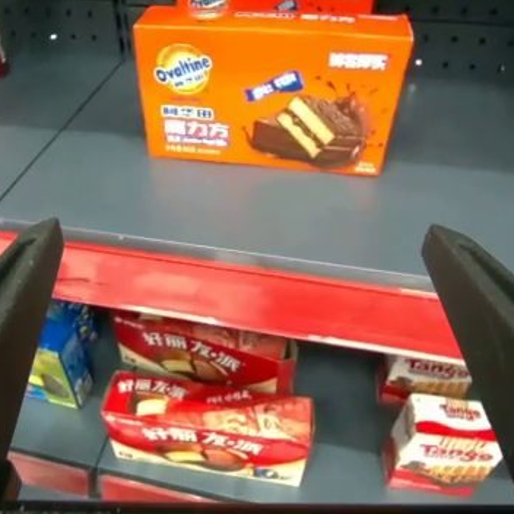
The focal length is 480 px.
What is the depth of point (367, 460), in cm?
58.0
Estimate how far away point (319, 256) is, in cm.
29.4
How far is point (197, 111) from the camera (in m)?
0.350
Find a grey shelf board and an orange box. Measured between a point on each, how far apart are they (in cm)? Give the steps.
Grey shelf board: at (498, 173), depth ≈ 36.3 cm
Orange box: at (270, 85), depth ≈ 32.9 cm
Gap across the image ≈ 18.5 cm
Depth gap = 36.3 − 32.9 = 3.4 cm
Straight-line distance = √(gap across the image² + depth gap²) = √(18.5² + 3.4²) = 18.8 cm
